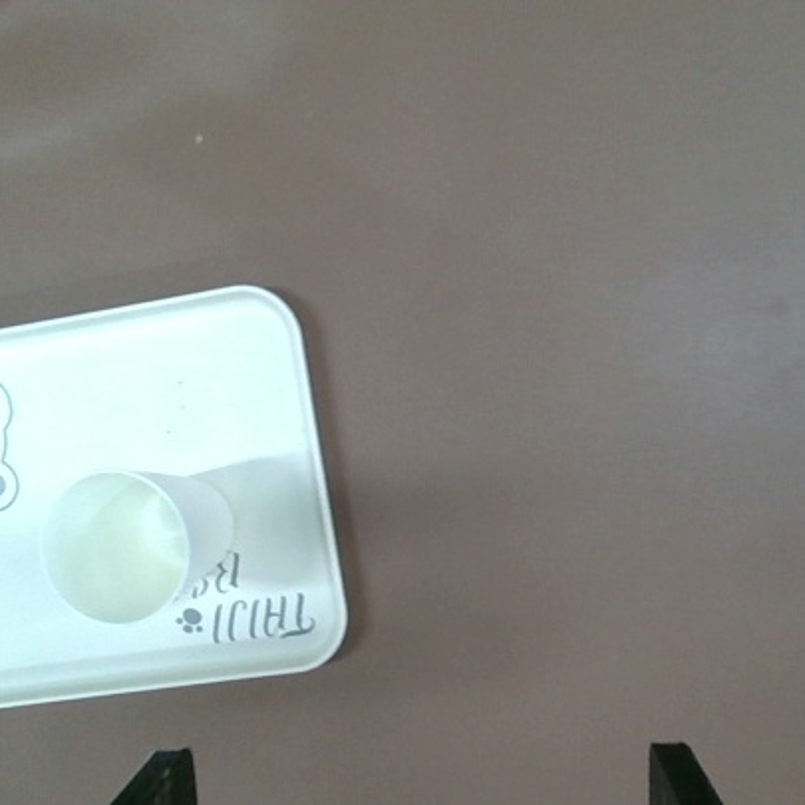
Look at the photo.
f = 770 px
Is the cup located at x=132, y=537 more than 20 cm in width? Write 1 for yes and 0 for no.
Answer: 0
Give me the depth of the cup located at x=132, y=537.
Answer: 17.8 in.
